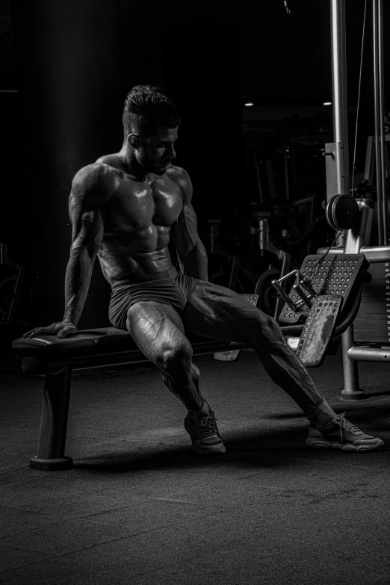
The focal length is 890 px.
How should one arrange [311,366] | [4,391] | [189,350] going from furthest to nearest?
[4,391], [311,366], [189,350]

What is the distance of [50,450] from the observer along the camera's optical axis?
11.1ft

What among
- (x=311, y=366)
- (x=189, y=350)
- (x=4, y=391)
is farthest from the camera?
(x=4, y=391)

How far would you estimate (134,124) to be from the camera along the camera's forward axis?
3.52 meters

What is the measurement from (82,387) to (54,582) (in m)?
3.48

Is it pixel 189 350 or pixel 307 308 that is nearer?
pixel 189 350

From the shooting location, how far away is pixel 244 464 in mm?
3295

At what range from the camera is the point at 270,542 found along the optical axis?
233cm

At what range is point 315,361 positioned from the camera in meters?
3.94

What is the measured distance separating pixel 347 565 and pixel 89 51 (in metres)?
4.62

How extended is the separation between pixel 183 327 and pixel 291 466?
28.6 inches

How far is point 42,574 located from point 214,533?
51 cm

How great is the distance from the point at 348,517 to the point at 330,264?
1.97 metres

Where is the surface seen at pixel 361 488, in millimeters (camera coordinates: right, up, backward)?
(533, -628, -2850)

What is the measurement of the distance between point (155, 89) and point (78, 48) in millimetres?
2610

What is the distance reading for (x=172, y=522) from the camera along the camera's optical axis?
101 inches

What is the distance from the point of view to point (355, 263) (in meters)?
4.25

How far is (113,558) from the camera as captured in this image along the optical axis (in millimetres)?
2262

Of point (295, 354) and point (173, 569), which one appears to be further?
point (295, 354)

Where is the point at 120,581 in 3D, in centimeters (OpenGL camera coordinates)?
(-17, -68, -210)

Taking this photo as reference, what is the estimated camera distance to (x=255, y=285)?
8.95m

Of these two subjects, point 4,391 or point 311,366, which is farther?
point 4,391

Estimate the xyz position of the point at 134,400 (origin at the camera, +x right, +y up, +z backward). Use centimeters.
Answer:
(-33, -60, -495)
